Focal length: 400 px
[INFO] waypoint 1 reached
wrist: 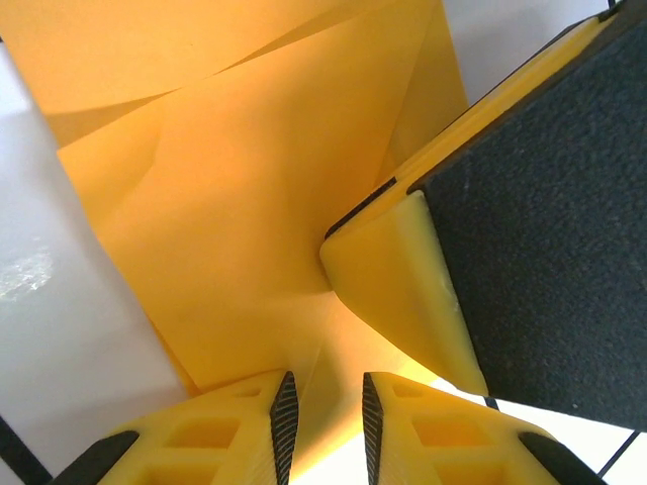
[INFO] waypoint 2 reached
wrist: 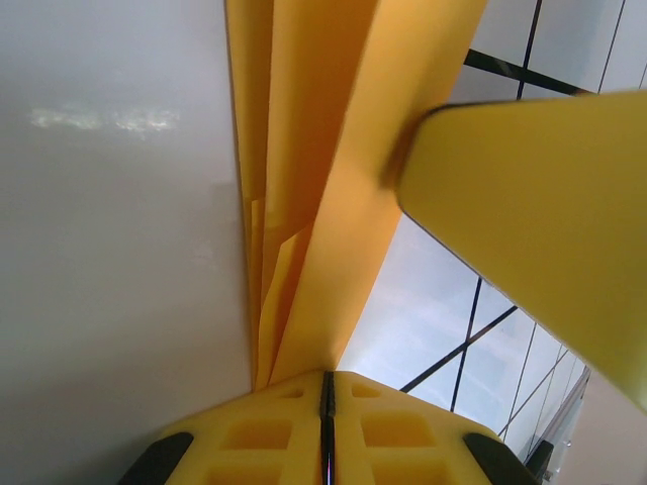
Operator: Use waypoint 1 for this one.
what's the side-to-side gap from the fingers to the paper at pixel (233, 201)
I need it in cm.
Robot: 2.0 centimetres left.
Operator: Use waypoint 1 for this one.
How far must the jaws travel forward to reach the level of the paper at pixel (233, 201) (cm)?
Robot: Roughly 1.1 centimetres.
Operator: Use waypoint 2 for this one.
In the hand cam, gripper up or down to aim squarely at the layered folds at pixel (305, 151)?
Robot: Up.
